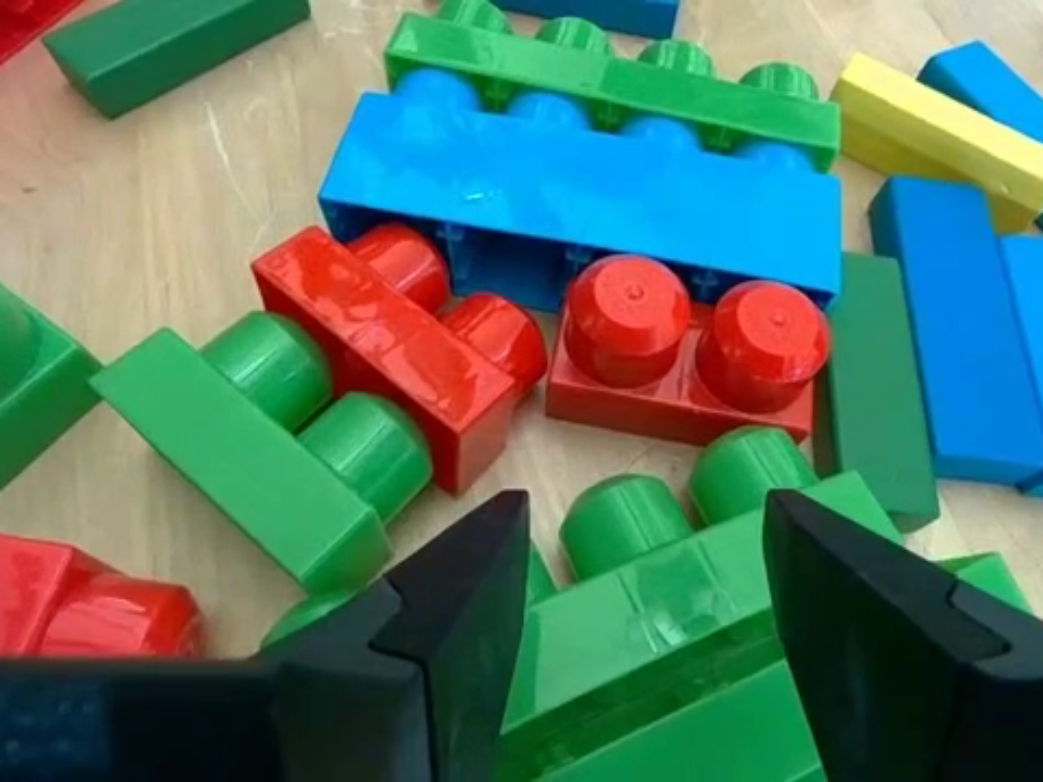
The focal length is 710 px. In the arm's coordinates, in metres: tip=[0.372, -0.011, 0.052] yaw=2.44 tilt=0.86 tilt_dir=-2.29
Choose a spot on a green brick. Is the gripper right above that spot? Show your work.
Green brick: pixel (718, 598)
Spot straight below the gripper: (633, 568)
Offset right in the image ≈ 0.016 m
Offset up in the image ≈ -0.005 m
Image right, in the arm's axes = (cos(yaw), sin(yaw)) = (cos(2.44), sin(2.44)) = (-0.764, 0.645)
Image up, in the arm's axes = (-sin(yaw), cos(yaw)) = (-0.645, -0.764)
Move = offset right × image right + offset up × image up = 0.016 × (-0.764, 0.645) + (-0.005) × (-0.645, -0.764) = (-0.009, 0.014) m
Goal = tip + move = (0.372, -0.011) + (-0.009, 0.014) = (0.363, 0.003) m
Distance to move = √((-0.009)² + 0.014²) = 0.017 m
Lined up (within 0.02 m)? 0.017 < 0.02, so yes
